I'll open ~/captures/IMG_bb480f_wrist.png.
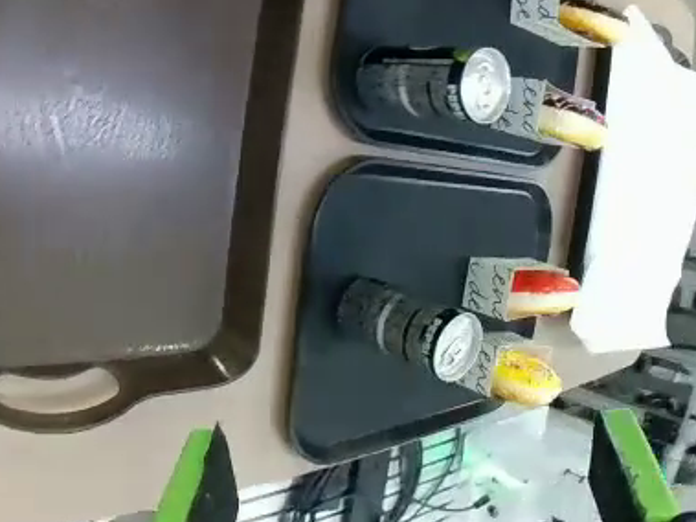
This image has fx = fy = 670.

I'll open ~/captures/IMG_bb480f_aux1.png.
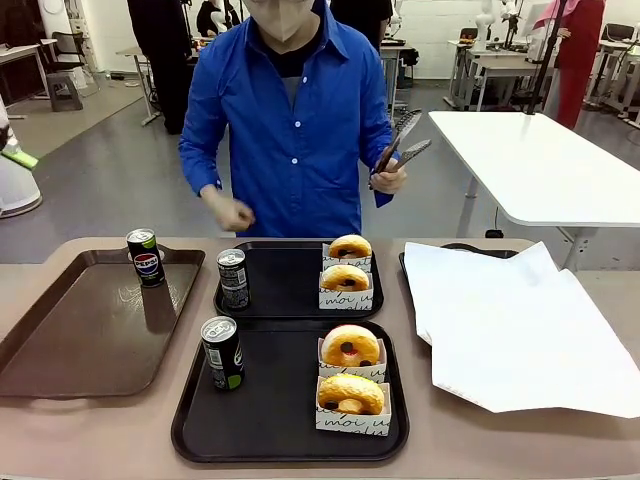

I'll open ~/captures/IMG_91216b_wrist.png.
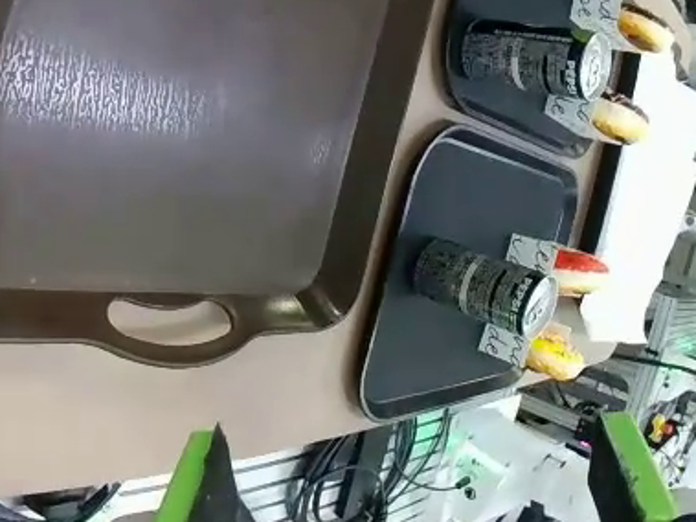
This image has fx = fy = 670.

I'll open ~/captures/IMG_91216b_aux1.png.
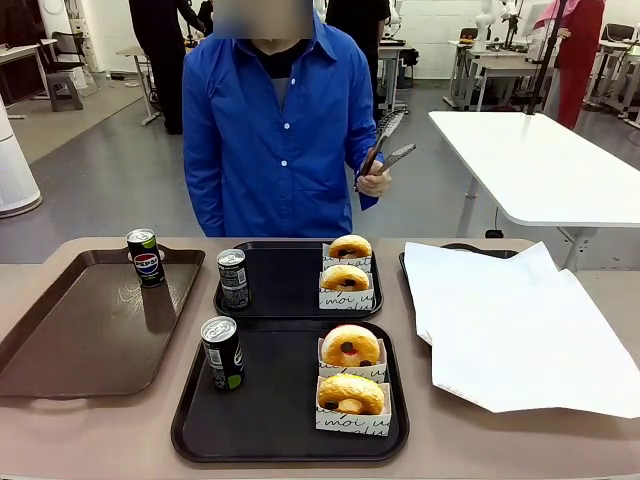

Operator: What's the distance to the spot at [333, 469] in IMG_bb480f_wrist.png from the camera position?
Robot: The range from the camera to the spot at [333, 469] in IMG_bb480f_wrist.png is 78 centimetres.
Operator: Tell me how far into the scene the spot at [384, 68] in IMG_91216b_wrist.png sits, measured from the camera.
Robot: The estimated depth of the spot at [384, 68] in IMG_91216b_wrist.png from the camera is 44 centimetres.
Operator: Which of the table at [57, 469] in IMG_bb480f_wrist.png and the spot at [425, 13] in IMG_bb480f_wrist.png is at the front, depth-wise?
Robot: When the table at [57, 469] in IMG_bb480f_wrist.png and the spot at [425, 13] in IMG_bb480f_wrist.png are compared by distance to the camera, the closer is the table at [57, 469] in IMG_bb480f_wrist.png.
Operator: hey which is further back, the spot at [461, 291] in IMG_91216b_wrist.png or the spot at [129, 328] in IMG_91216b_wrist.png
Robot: Depth comparison of the spot at [461, 291] in IMG_91216b_wrist.png and the spot at [129, 328] in IMG_91216b_wrist.png: the farther is the spot at [461, 291] in IMG_91216b_wrist.png.
